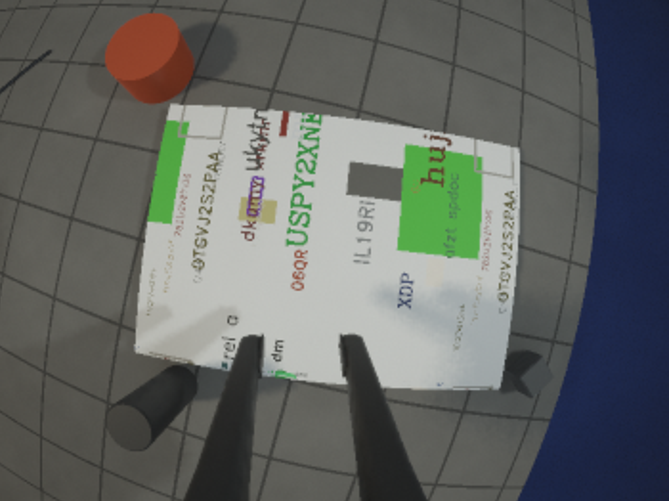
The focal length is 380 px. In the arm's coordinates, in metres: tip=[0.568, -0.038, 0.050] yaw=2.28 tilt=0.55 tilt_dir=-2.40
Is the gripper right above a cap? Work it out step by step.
Cap: at (150, 58)
Spot straight below the gripper: (303, 318)
Offset right in the image ≈ -0.077 m
Offset up in the image ≈ 0.128 m
Image right, in the arm's axes = (cos(yaw), sin(yaw)) = (cos(2.28), sin(2.28)) = (-0.651, 0.759)
Image up, in the arm's axes = (-sin(yaw), cos(yaw)) = (-0.759, -0.651)
Move = offset right × image right + offset up × image up = -0.077 × (-0.651, 0.759) + 0.128 × (-0.759, -0.651) = (-0.047, -0.142) m
Goal = tip + move = (0.568, -0.038) + (-0.047, -0.142) = (0.521, -0.180) m
Length of the move = √((-0.047)² + (-0.142)²) = 0.150 m
Lined up (within 0.02 m)? 0.150 ≥ 0.02, so no
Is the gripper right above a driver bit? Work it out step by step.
Driver bit: at (14, 79)
Spot straight below the gripper: (303, 318)
Offset right in the image ≈ -0.207 m
Offset up in the image ≈ 0.152 m
Image right, in the arm's axes = (cos(yaw), sin(yaw)) = (cos(2.28), sin(2.28)) = (-0.651, 0.759)
Image up, in the arm's axes = (-sin(yaw), cos(yaw)) = (-0.759, -0.651)
Move = offset right × image right + offset up × image up = -0.207 × (-0.651, 0.759) + 0.152 × (-0.759, -0.651) = (0.019, -0.256) m
Goal = tip + move = (0.568, -0.038) + (0.019, -0.256) = (0.587, -0.294) m
Length of the move = √(0.019² + (-0.256)²) = 0.257 m
Lined up (within 0.02 m)? 0.257 ≥ 0.02, so no
